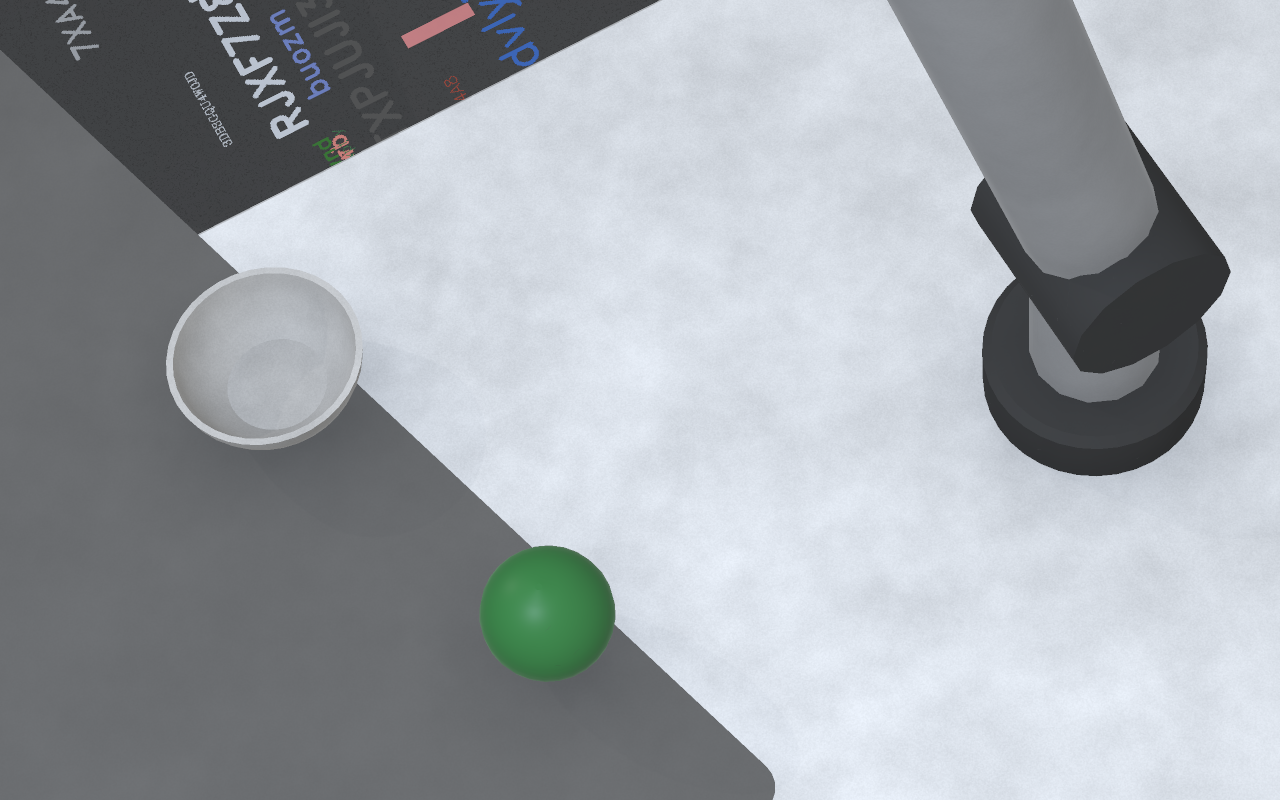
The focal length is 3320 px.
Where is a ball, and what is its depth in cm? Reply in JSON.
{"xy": [547, 613], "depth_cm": 135.6}
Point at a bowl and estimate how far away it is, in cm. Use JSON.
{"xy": [265, 358], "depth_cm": 147.9}
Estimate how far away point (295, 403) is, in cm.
146.8
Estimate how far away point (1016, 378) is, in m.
1.403
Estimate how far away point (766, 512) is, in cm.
142.6
